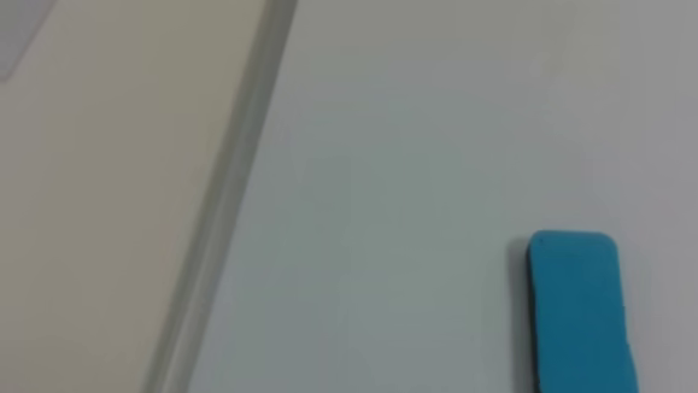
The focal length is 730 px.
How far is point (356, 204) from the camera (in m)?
0.436
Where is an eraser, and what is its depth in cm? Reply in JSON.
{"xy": [581, 324], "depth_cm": 37.2}
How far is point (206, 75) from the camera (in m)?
0.494
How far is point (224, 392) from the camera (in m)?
0.381
